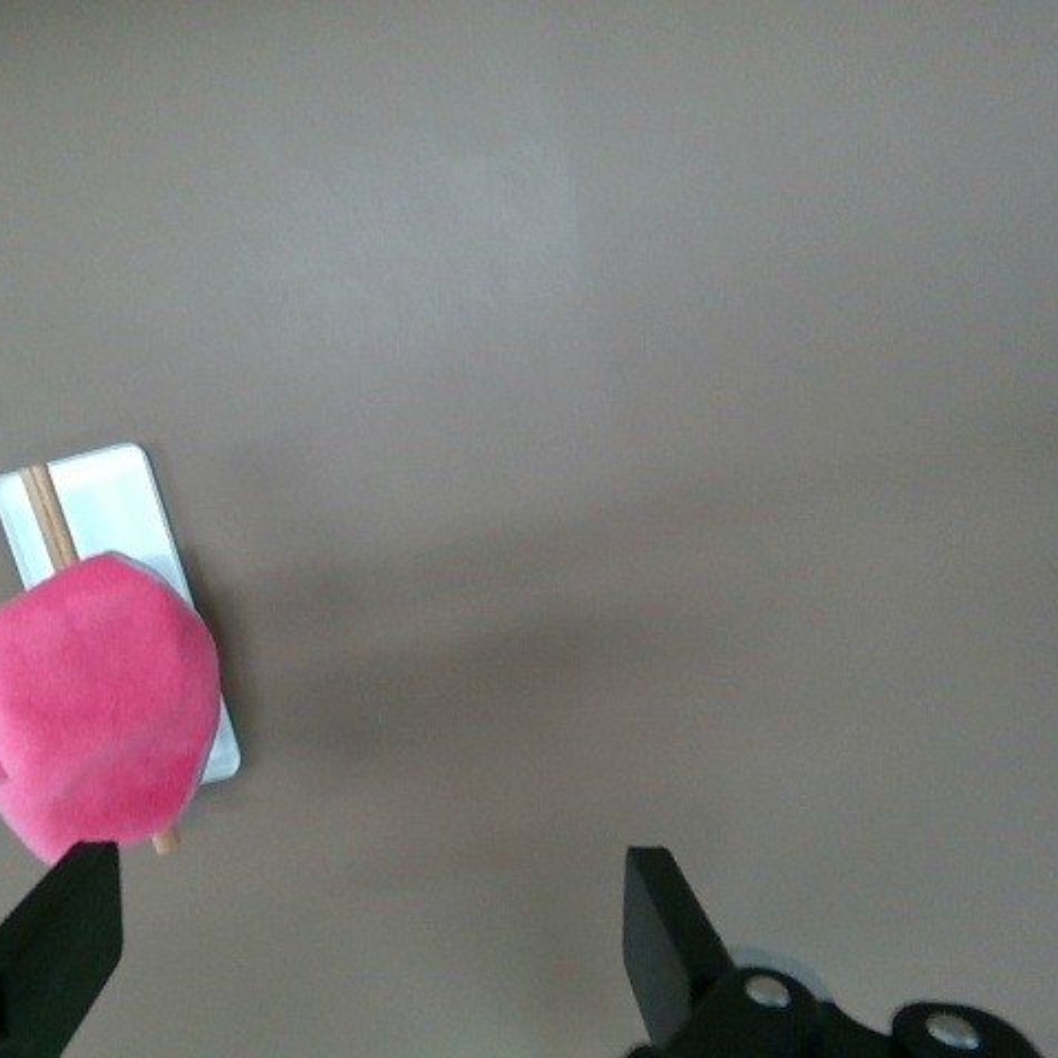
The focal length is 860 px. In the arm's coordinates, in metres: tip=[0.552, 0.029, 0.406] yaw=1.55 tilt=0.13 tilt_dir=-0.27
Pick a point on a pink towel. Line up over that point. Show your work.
Pink towel: pixel (95, 671)
Where the gripper would land: (436, 499)
Gap right in the picture: about -0.185 m
Gap up in the picture: about -0.071 m
Picture right, in the arm's axes = (cos(yaw), sin(yaw)) = (cos(1.55), sin(1.55)) = (0.021, 1.000)
Picture up, in the arm's axes = (-sin(yaw), cos(yaw)) = (-1.000, 0.021)
Move = gap right * picture right + gap up * picture up = -0.185 * (0.021, 1.000) + (-0.071) * (-1.000, 0.021) = (0.067, -0.186) m
Target = tip + move = (0.552, 0.029) + (0.067, -0.186) = (0.619, -0.157) m
Length of the move = sqrt(0.067^2 + (-0.186)^2) = 0.198 m
Lined up to begin with (within 0.02 m)? 0.198 >= 0.02, so no
